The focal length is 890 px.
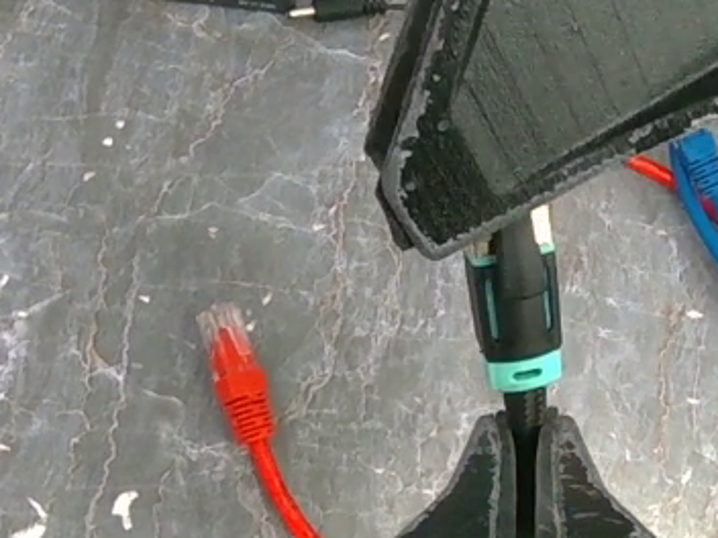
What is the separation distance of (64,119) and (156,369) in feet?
0.294

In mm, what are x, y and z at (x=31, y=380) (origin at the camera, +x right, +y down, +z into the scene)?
(-95, 34, 285)

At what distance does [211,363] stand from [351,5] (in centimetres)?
13.9

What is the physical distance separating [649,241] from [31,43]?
0.725 ft

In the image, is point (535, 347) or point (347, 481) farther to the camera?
point (347, 481)

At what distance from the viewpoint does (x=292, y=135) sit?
0.319 m

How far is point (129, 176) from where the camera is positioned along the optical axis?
0.310m

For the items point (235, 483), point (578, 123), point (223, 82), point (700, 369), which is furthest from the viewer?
point (223, 82)

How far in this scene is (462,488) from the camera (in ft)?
0.348

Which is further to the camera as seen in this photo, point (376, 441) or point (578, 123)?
point (376, 441)

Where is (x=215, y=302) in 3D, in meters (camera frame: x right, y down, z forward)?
(-0.044, 0.011, 0.297)

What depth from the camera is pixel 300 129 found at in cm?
32.0

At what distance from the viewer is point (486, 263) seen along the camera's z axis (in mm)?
120

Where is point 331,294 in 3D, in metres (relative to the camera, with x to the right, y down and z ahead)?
(-0.008, 0.009, 0.300)

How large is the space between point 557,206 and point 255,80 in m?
0.114

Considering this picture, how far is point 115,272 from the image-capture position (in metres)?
0.298

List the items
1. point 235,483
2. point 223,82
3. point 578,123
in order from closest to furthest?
point 578,123 → point 235,483 → point 223,82

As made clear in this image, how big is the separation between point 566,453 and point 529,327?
1.8 centimetres

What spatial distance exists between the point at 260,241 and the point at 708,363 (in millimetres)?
162

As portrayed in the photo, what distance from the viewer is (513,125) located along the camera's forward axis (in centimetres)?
10.7

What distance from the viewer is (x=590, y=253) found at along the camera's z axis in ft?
1.023

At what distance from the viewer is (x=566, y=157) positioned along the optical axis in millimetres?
108

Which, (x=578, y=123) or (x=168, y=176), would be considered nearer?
(x=578, y=123)
